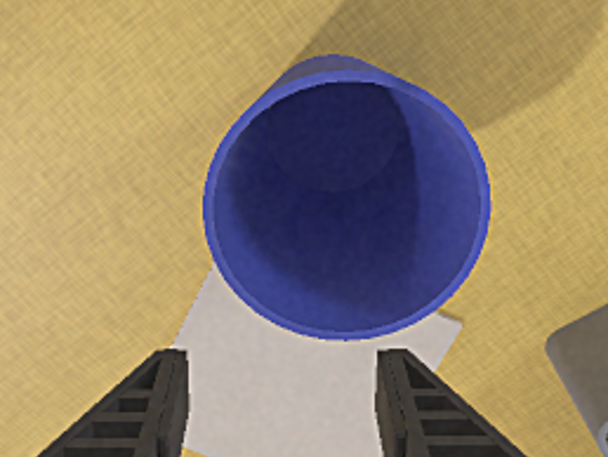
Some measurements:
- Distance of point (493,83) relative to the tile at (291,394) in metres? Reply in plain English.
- The distance is about 0.160m.
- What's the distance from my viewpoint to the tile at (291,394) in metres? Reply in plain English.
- About 0.369m from the camera.
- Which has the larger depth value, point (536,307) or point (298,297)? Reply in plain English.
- Point (536,307) is deeper.
